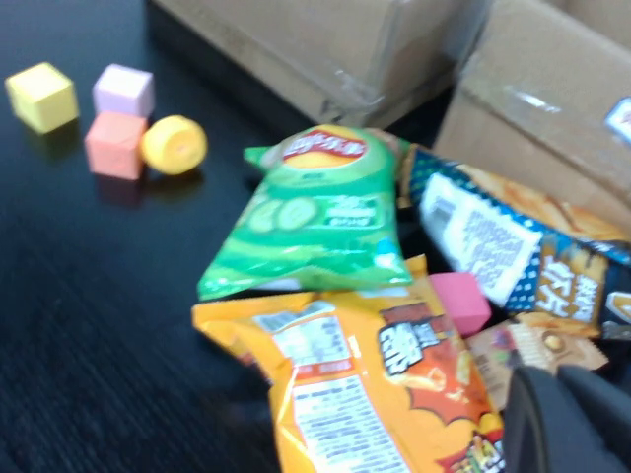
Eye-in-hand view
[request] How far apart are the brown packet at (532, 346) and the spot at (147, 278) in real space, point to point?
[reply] ~0.283 metres
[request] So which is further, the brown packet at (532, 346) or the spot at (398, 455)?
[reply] The brown packet at (532, 346) is deeper.
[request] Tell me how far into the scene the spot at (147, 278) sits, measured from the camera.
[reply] The spot at (147, 278) sits about 0.429 metres away.
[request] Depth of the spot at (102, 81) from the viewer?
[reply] It's about 0.471 metres away.
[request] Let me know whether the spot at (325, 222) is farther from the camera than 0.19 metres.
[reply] yes
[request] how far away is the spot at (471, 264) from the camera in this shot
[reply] Roughly 0.450 metres.
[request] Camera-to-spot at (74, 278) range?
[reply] The camera is 0.417 metres from the spot at (74, 278).
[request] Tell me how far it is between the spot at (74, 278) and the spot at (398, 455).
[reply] Looks like 0.250 metres.
